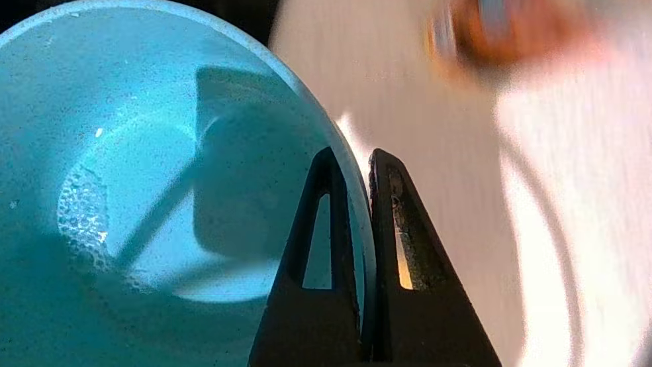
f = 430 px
estimated depth of the spot at pixel 613,329 (mm)	297
the light blue bowl at 85,199 → the spot at pixel 240,240 length (mm)	71
Distance (the spot at pixel 490,79, the spot at pixel 613,329) (mm)	190
real distance the spot at pixel 122,128 to the spot at pixel 157,236 (mm)	49
